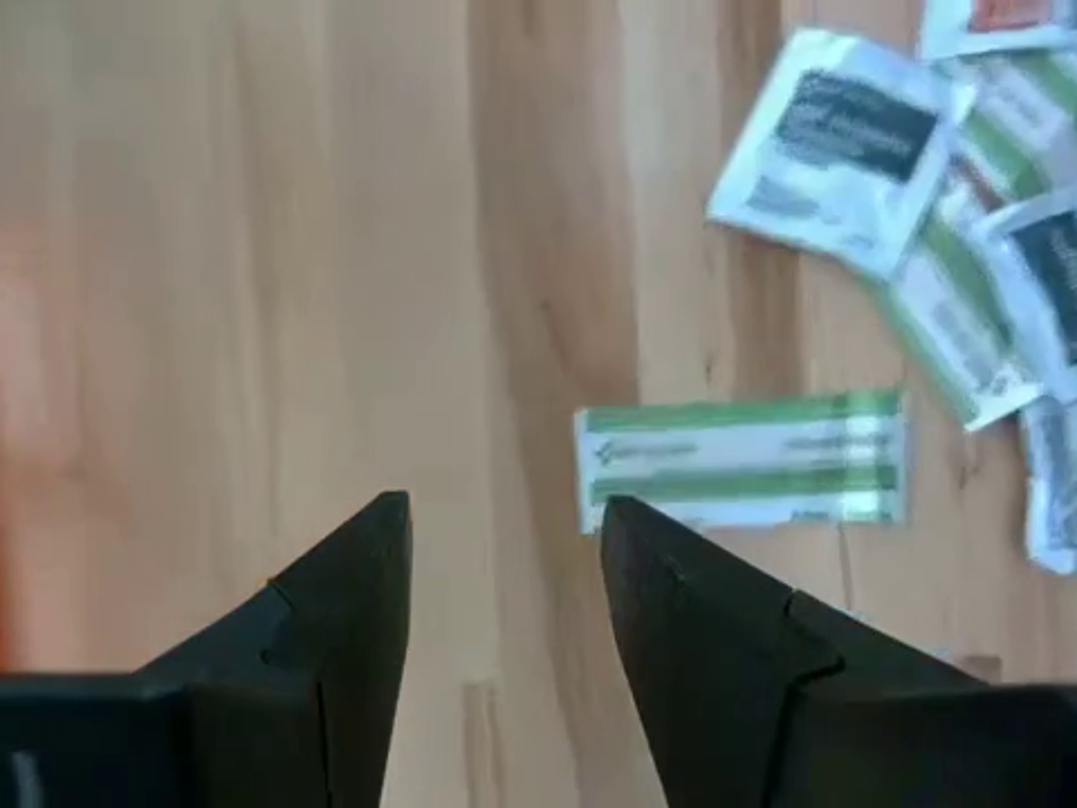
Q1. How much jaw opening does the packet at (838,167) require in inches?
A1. 2.0 inches

